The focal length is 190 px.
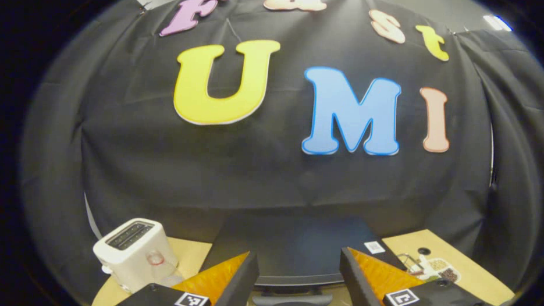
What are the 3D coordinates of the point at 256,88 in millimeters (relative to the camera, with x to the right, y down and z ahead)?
(-48, -213, 513)

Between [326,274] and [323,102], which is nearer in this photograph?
[326,274]

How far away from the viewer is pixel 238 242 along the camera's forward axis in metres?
0.32

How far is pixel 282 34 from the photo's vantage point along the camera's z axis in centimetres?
51.2

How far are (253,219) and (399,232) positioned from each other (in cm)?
61.6

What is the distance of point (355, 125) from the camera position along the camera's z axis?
0.53 meters

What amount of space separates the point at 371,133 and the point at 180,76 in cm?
65.2

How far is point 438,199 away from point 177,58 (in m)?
1.21

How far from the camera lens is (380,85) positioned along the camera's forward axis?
1.702ft

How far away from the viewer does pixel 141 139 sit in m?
0.52

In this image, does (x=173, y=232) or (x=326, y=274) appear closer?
(x=326, y=274)

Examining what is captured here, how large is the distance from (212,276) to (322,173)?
484 mm

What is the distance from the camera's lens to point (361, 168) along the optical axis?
0.53 meters

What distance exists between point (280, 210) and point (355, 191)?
0.826 feet

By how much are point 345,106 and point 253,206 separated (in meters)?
0.45

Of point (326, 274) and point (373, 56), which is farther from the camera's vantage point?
point (373, 56)

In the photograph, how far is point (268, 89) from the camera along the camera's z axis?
52.0cm

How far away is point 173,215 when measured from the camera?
55.7 cm

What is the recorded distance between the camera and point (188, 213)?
0.56 metres

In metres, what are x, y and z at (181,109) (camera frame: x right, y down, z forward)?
(-0.277, -0.156, 0.509)

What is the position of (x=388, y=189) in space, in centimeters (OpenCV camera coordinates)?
(40.0, 13.8, 54.0)
